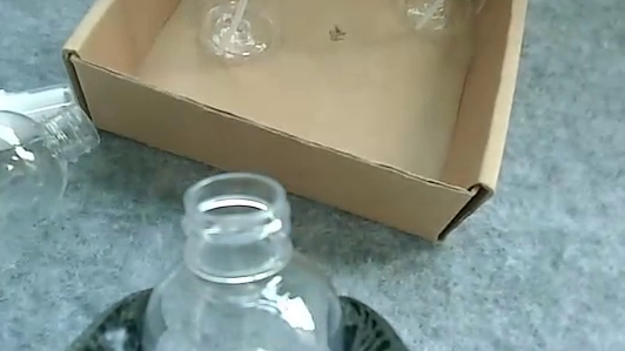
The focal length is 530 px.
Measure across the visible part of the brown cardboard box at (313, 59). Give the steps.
Physical size ≈ 15.6 cm
Opposite edges: (77, 27), (514, 88)
Apparent size = √((514 − 77)² + (88 − 27)²) = 441 px
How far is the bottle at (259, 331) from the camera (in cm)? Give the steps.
Physical size ≈ 4.1 cm
Opposite edges: (143, 331), (341, 331)
Apparent size = 341 − 143 = 198 px
Distance = focal length × physical size ÷ apparent size = 530 × 4.1 ÷ 198 = 11.0 cm
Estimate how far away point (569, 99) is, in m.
0.245
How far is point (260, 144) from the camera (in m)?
0.186
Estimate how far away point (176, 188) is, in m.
0.209
